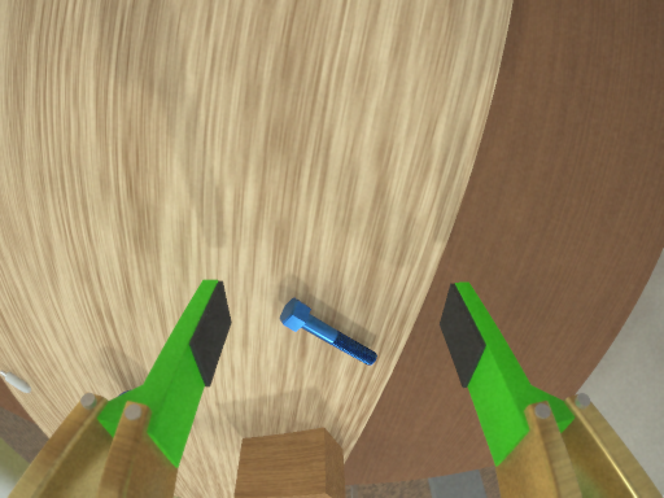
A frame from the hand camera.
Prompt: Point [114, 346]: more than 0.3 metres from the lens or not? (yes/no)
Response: No

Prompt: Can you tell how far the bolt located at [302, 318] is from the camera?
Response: About 13.7 centimetres

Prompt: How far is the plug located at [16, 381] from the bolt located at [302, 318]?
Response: About 31.5 centimetres

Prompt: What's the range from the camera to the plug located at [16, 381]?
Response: About 18.7 centimetres

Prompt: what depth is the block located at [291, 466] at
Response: About 18.3 centimetres

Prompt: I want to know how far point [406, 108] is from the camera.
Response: About 10.6 centimetres

